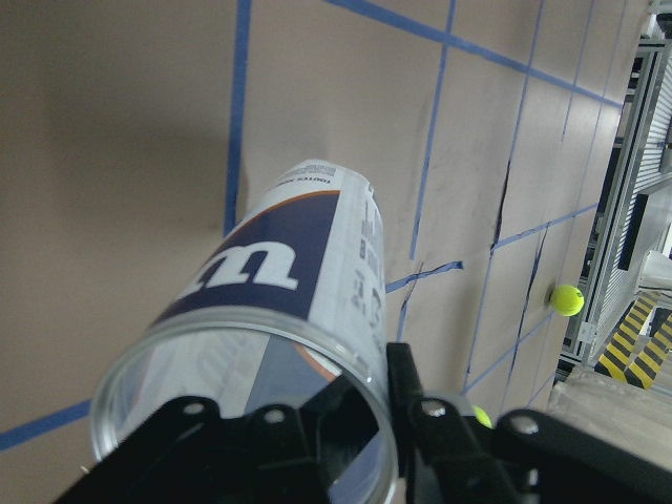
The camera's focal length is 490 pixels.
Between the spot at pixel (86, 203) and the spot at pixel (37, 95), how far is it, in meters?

0.052

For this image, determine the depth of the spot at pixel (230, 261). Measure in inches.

5.9

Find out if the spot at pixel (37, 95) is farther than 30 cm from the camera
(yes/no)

No

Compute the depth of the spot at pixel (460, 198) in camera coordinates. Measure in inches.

22.5

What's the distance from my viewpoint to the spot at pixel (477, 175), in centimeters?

59.1

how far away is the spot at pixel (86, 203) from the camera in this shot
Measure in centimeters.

23.7

